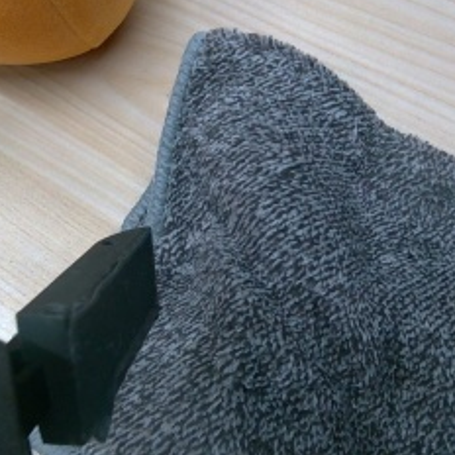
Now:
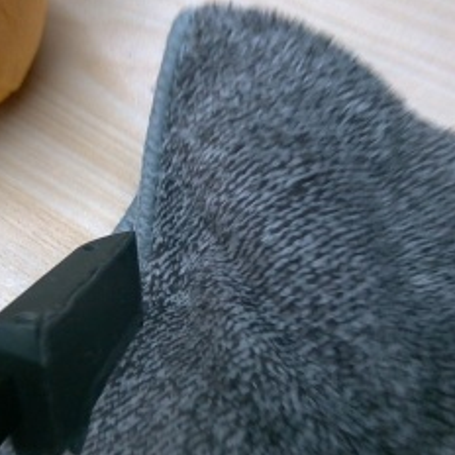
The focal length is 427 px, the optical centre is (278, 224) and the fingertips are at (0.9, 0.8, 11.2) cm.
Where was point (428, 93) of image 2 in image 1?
[400, 107]
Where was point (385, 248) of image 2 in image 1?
[357, 229]
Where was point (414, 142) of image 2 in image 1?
[382, 143]
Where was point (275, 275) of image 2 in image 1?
[266, 242]
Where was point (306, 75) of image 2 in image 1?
[296, 87]
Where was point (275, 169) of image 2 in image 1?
[268, 159]
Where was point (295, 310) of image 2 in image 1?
[281, 271]
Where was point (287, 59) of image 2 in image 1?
[280, 74]
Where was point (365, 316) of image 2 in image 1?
[338, 276]
